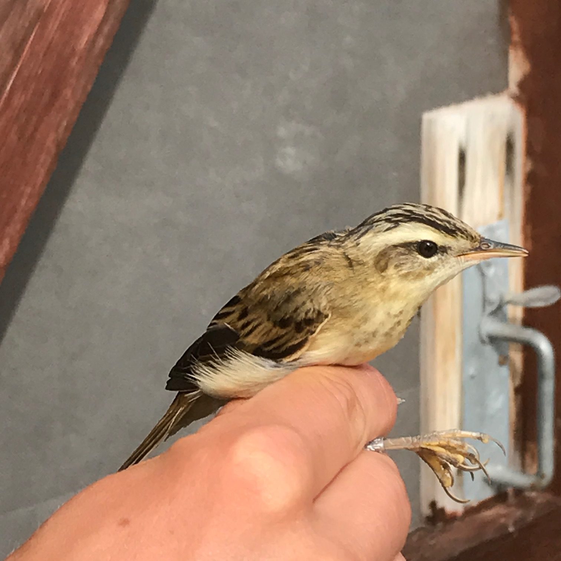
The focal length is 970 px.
Query: Distance of the white painted wooden board from the lens, in meters? A rough figure will do.
Result: 0.53 m
Query: What's the distance to the surface at (250, 167) from the camera position, in meters? A rough figure will do.
Result: 0.47 m
Query: Would you say the surface at (54, 6) lies more than 0.2 m from where the camera is?
Result: yes
Query: How far into the scene is the surface at (324, 431), counting from the camera, in meters? A rough figure will do.
Result: 0.35 m
Query: Depth reading at the surface at (227, 87), in meters? A rough figure will do.
Result: 0.45 m
Query: Estimate the real-world distance between the white painted wooden board near (477, 198) and the surface at (227, 87). Measure in meters. A rough figure will do.
Result: 0.16 m
